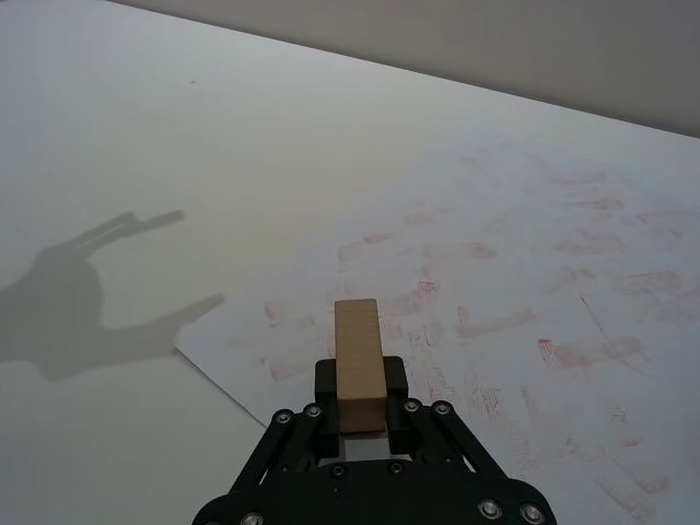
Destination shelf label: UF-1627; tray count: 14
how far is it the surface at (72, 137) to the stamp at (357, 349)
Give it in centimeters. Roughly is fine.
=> 33
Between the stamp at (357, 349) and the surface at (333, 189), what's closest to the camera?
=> stamp at (357, 349)
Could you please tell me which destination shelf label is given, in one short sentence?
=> The destination shelf label is UF-1627.
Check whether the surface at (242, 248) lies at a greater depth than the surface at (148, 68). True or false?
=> False
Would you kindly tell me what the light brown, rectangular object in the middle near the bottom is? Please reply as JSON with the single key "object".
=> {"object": "wooden block"}
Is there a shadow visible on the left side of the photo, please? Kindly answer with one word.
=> Yes
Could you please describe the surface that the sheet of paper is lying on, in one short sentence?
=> The paper is lying on a plain, smooth white surface.
